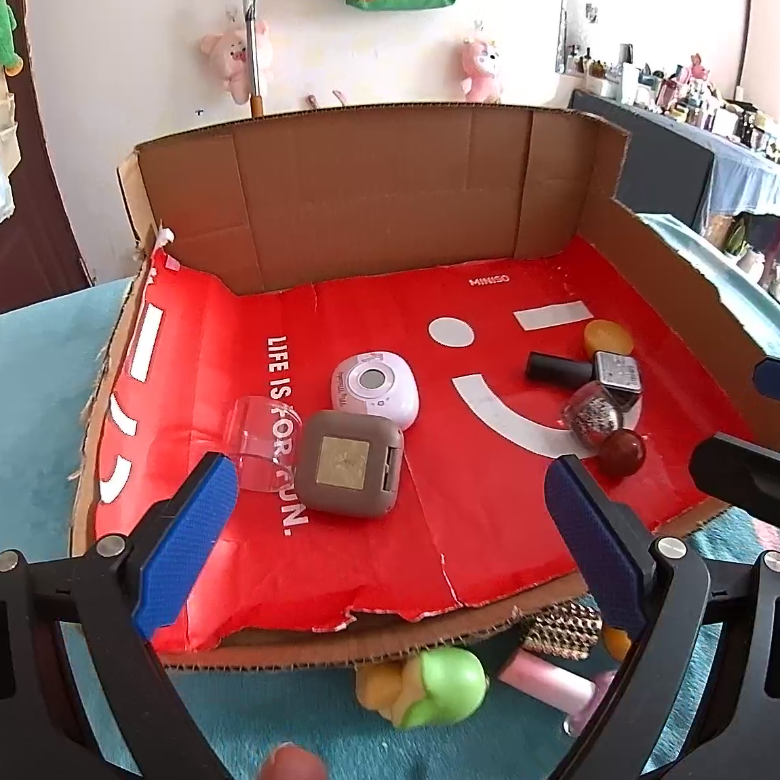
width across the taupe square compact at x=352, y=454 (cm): 4.8
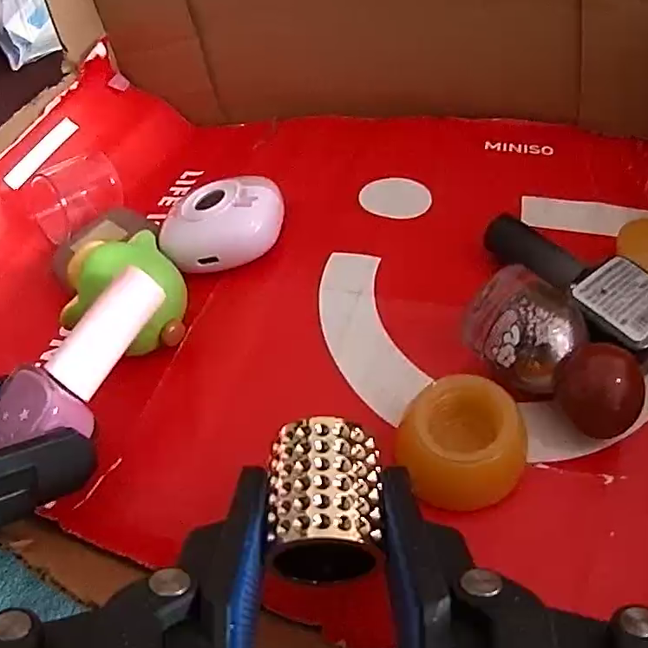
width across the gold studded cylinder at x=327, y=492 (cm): 2.2
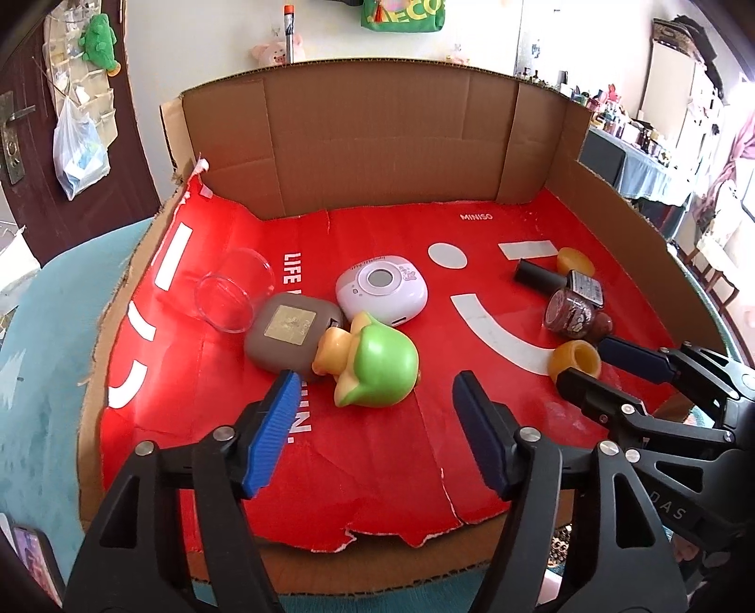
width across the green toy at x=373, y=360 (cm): 3.8
